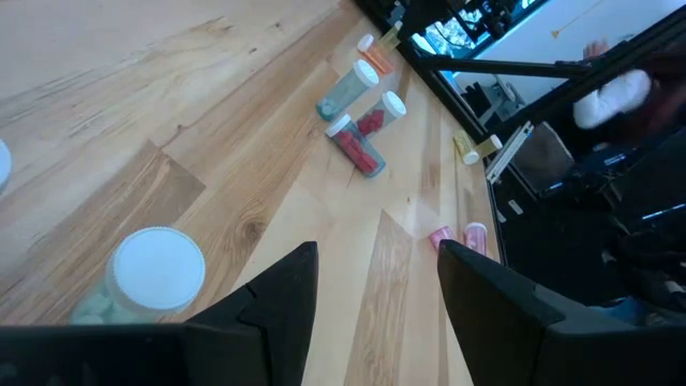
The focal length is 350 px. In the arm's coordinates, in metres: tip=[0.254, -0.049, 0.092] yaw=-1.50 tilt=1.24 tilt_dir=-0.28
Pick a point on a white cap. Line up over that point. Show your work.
White cap: pixel (366, 73)
Going straight down, the gripper lands at: (212, 342)
Gap right in the picture ≈ 0.046 m
Gap up in the picture ≈ 0.226 m
Picture right, in the arm's axes = (cos(yaw), sin(yaw)) = (cos(-1.50), sin(-1.50)) = (0.071, -0.997)
Picture up, in the arm's axes = (-sin(yaw), cos(yaw)) = (0.997, 0.071)
Move = gap right · picture right + gap up · picture up = 0.046 · (0.071, -0.997) + 0.226 · (0.997, 0.071) = (0.229, -0.030) m
Target = tip + move = (0.254, -0.049) + (0.229, -0.030) = (0.483, -0.079) m
Distance to move = √(0.229² + (-0.030)²) = 0.231 m
Already lined up (within 0.02 m)? 0.231 ≥ 0.02, so no
